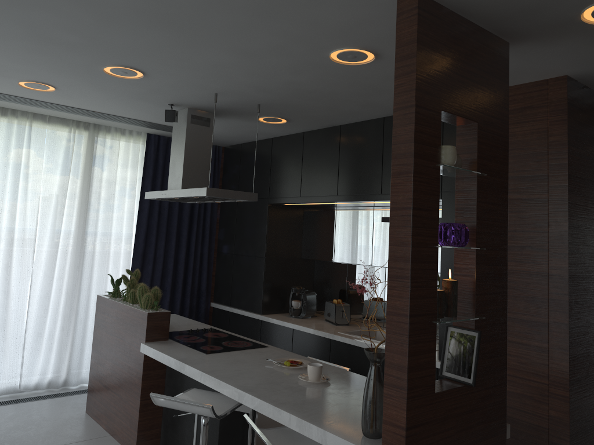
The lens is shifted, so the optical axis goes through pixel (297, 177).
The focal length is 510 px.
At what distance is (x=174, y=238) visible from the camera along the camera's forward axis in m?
5.55

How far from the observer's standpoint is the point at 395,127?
206 centimetres

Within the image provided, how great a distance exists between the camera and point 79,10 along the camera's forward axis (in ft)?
7.94

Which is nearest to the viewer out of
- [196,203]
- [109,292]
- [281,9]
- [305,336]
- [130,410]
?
[281,9]

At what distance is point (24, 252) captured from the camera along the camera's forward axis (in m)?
4.69

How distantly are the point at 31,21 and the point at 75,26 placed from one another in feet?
0.70

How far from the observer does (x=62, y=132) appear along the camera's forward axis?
4.97 meters

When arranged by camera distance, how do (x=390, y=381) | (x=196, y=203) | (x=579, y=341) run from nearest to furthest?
(x=390, y=381), (x=579, y=341), (x=196, y=203)

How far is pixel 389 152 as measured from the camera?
4055 mm

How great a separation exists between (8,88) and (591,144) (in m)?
4.09

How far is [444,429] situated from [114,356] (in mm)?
2798

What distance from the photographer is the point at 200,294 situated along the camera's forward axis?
5786 mm

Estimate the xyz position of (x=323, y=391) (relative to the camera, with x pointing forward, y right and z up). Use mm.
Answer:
(2649, 136, -1114)

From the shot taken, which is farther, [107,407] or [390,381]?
[107,407]

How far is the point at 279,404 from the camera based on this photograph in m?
2.42

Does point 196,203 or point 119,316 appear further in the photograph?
point 196,203

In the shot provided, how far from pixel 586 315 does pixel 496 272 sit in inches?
40.1

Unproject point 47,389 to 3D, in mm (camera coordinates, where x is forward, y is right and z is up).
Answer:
(4792, -2335, -1993)

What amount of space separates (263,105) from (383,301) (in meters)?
2.17

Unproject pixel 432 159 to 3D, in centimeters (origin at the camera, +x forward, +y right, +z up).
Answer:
(205, 54, 7)

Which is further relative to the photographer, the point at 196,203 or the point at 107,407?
the point at 196,203

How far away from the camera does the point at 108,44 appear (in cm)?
284

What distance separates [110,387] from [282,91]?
103 inches
